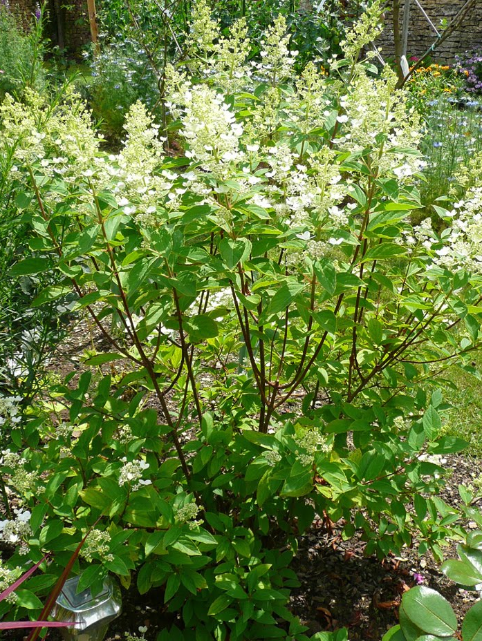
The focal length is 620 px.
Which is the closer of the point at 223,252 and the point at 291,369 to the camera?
the point at 223,252

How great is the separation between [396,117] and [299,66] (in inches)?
185

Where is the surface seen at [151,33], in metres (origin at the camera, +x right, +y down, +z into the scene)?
(-0.72, -2.31, 4.88)

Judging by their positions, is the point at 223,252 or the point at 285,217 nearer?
the point at 223,252

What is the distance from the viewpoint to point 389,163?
1.47 m

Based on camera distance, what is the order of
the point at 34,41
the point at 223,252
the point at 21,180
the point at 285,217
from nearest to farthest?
1. the point at 223,252
2. the point at 285,217
3. the point at 21,180
4. the point at 34,41

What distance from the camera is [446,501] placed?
7.74 feet

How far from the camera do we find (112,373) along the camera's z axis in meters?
2.31

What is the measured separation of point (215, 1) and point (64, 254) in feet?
13.1

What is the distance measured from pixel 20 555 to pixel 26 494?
0.17m

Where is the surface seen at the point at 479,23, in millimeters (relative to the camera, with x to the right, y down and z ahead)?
(4435, -5535, 11175)

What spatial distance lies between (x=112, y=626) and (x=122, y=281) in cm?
106

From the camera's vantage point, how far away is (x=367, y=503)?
158 cm

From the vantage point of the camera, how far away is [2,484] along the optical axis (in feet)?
6.37

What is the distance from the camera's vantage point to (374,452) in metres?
1.54

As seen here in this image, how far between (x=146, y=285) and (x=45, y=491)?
0.54 meters

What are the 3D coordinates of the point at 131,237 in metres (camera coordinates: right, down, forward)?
(-0.26, -0.20, 1.46)

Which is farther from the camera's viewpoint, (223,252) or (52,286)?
(52,286)

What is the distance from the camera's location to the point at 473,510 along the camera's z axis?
59.3 inches

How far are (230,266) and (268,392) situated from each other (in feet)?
2.47

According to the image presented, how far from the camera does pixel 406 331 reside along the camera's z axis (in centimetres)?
177

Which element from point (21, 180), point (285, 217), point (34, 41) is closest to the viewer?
point (285, 217)

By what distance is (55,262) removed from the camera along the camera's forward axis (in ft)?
5.29
